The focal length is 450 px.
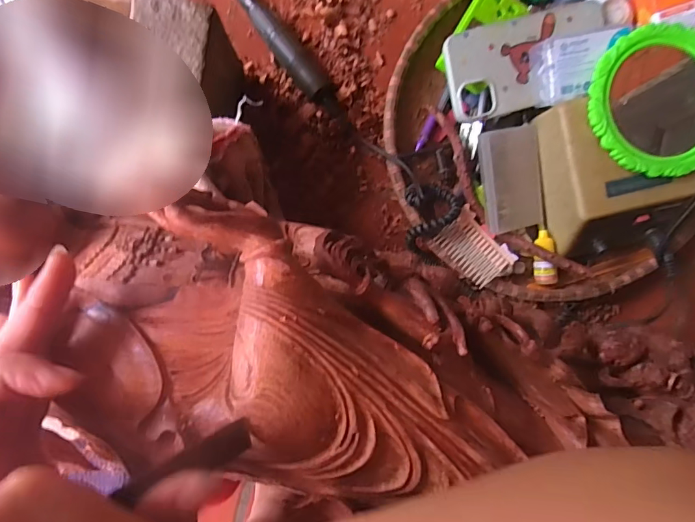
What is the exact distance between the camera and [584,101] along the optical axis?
1.319 feet

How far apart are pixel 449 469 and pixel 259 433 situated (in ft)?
0.321

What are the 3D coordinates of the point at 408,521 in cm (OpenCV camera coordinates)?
(2.0, 8.7, 14.8)

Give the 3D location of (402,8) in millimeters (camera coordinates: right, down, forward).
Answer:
(56, -258, 470)

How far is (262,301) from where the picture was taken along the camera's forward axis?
0.182 m

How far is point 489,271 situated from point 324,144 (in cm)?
20.9

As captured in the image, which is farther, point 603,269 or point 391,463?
point 603,269

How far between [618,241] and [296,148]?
335mm

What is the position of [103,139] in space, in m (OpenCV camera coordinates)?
(-0.186, -0.092, 0.339)

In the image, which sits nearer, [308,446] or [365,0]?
[308,446]

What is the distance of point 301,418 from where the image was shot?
0.188m

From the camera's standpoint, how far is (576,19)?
16.81 inches

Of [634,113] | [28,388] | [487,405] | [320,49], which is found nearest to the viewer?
[28,388]

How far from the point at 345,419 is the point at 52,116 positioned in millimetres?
324

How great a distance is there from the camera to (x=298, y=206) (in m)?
0.469

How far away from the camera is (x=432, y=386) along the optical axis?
0.704 ft

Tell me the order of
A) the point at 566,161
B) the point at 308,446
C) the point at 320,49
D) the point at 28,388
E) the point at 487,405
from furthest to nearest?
the point at 320,49, the point at 566,161, the point at 487,405, the point at 308,446, the point at 28,388

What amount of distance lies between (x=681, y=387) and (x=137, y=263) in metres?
0.412

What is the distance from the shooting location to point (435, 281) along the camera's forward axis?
32.8cm

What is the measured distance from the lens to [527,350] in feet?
0.885

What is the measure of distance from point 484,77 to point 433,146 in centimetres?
7.6

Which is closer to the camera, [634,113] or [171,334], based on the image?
[171,334]

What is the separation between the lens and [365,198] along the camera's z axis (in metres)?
0.474
